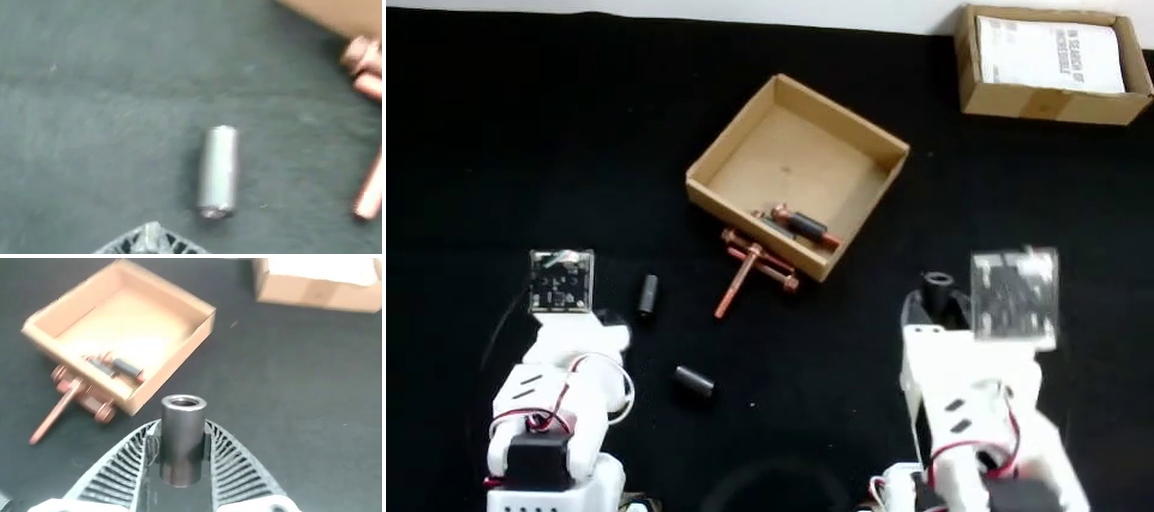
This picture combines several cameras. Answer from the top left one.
Camera distance of the short dark sleeve at pixel (218, 171)?
A: 0.74 m B: 0.37 m C: 0.18 m D: 0.09 m
C: 0.18 m

What is the length of the short dark sleeve at pixel (218, 171) at its widest or tallest, whichever is longer?
A: 0.04 m B: 0.02 m
A: 0.04 m

